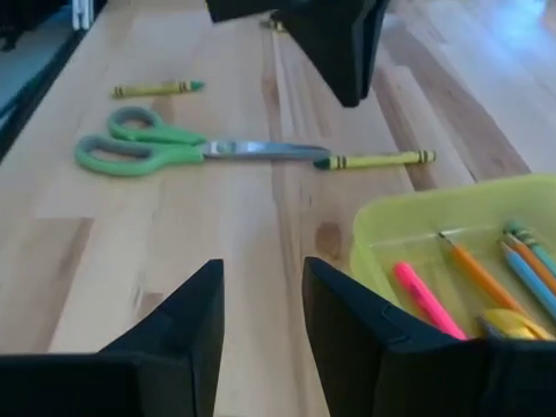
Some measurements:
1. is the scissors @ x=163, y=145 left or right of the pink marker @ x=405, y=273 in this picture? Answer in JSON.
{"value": "left"}
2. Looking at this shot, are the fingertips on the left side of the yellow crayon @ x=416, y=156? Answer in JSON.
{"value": true}
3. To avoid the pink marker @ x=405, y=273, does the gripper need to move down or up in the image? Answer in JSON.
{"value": "up"}
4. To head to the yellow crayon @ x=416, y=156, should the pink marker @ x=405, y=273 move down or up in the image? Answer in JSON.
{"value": "up"}
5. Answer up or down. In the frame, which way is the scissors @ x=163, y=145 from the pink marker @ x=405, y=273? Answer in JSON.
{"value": "up"}
